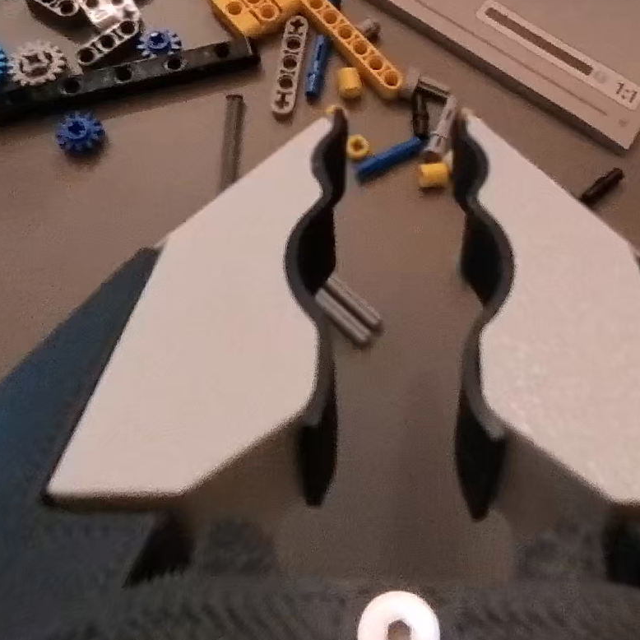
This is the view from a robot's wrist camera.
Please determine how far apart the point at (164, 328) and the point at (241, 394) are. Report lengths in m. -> Straight line: 0.015 meters.
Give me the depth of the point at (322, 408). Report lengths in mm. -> Depth: 77 millimeters.
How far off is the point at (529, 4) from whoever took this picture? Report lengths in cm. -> I'd say 21.8 centimeters.
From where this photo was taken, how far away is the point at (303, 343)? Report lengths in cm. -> Around 8.3 centimeters.
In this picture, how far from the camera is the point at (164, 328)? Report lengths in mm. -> The point at (164, 328) sits about 86 millimeters away.
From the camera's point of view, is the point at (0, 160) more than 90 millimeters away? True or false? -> true
